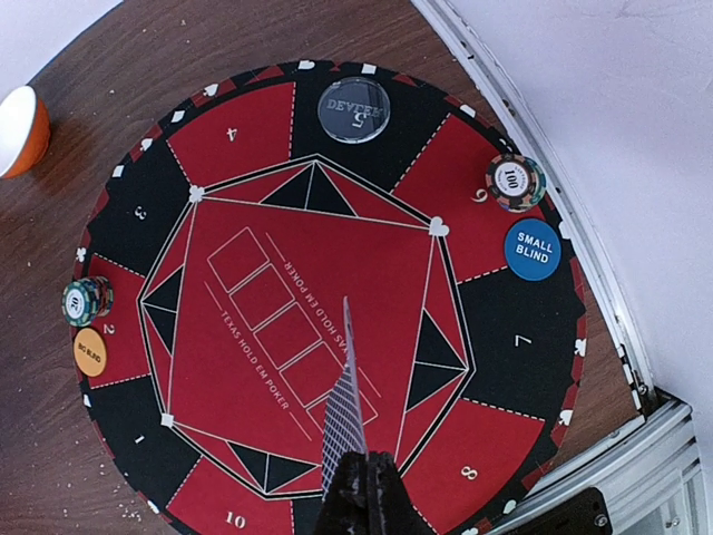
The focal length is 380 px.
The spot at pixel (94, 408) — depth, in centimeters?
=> Approximately 30.2 cm.
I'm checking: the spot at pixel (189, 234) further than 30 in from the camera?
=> No.
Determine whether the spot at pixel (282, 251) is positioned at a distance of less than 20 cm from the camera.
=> No.
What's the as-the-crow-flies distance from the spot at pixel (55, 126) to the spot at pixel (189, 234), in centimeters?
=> Approximately 27.8 cm.
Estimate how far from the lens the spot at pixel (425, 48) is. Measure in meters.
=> Approximately 0.307 m.
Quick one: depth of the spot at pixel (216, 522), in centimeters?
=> Approximately 28.1 cm.
